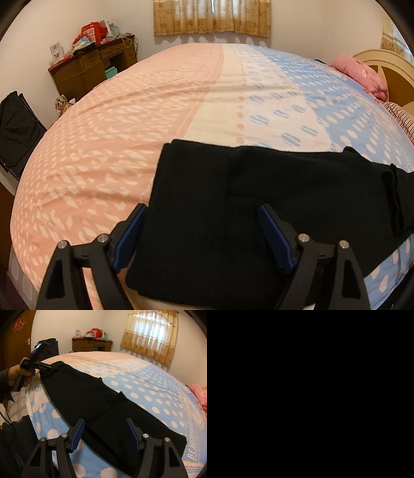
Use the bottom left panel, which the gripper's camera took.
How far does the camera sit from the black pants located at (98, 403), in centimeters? 19.2 centimeters
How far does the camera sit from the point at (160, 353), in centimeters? 141.0 centimeters
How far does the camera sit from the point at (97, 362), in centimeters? 47.4 centimeters
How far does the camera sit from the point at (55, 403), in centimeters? 18.3 centimeters
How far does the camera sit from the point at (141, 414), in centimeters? 17.2 centimeters
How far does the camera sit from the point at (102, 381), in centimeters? 26.0 centimeters
